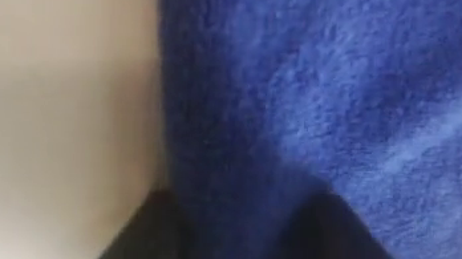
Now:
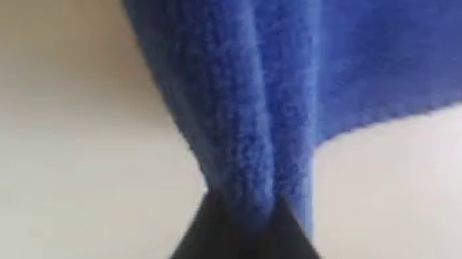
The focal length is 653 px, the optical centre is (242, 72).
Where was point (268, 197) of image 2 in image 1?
on the gripper
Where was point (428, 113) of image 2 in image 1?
hidden
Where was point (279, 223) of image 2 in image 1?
on the gripper
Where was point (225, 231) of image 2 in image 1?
on the gripper
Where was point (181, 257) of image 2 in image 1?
on the gripper
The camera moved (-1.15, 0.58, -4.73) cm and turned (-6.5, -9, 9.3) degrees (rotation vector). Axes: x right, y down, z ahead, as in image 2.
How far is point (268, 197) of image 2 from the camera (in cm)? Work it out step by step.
In image 1: it moves with the camera, so can't triangulate
Depth ≈ 11.3 cm
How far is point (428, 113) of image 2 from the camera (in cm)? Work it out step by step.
In image 1: hidden, so can't triangulate
Depth ≈ 18.6 cm
